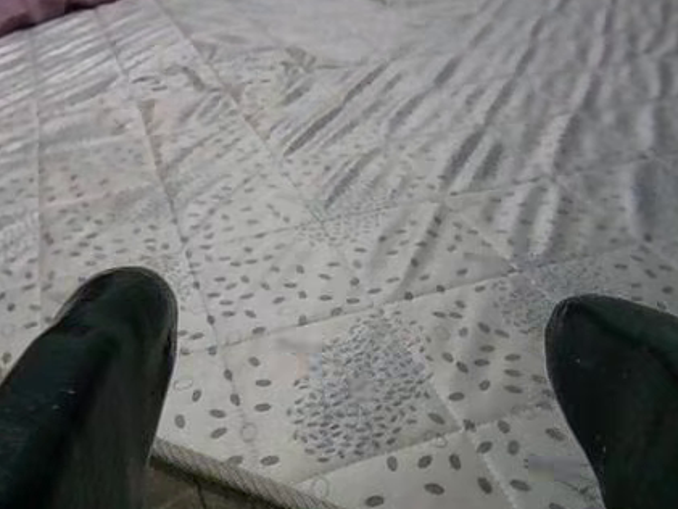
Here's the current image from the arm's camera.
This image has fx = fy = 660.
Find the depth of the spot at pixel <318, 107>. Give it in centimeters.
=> 65.0 centimeters.
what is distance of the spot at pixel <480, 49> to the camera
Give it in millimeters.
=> 779 millimeters.
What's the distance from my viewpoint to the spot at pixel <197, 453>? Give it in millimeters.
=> 316 millimeters.
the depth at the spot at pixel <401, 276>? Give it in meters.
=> 0.424 meters.
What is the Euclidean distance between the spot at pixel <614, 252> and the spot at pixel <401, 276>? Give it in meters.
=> 0.149 meters.
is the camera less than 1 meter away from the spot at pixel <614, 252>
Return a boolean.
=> True
